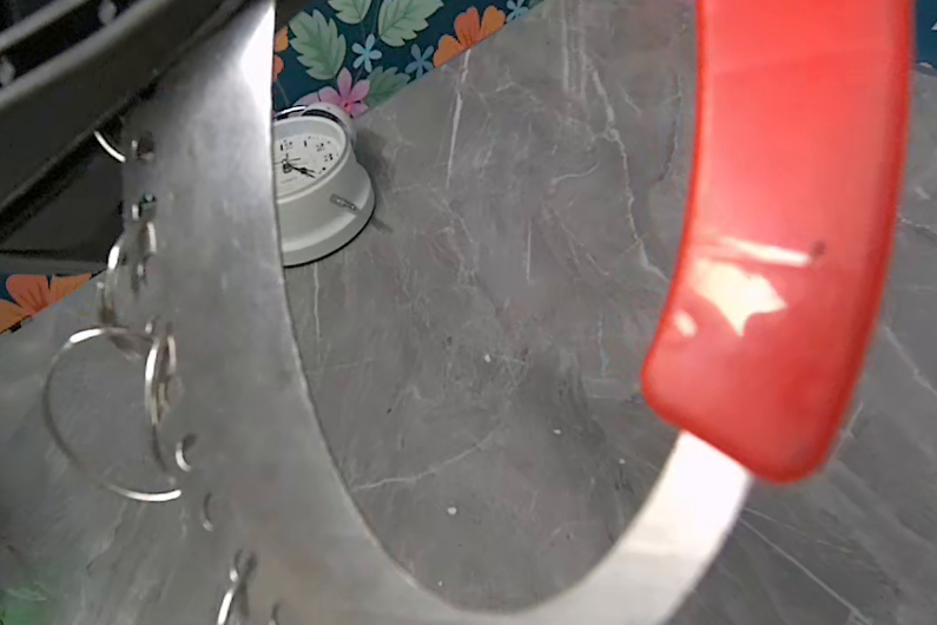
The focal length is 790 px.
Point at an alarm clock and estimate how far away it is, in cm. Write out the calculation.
Location: (312, 159)
Opposite edges: (315, 102), (331, 252)
Span in the image = √((331 − 315)² + (252 − 102)²) = 151 px
Physical span ≈ 12.2 cm
Distance = focal length × physical span / span in the image = 790 × 12.2 / 151 = 63.8 cm
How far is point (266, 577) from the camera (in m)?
0.094
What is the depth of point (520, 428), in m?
0.452
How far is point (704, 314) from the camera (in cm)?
7.1
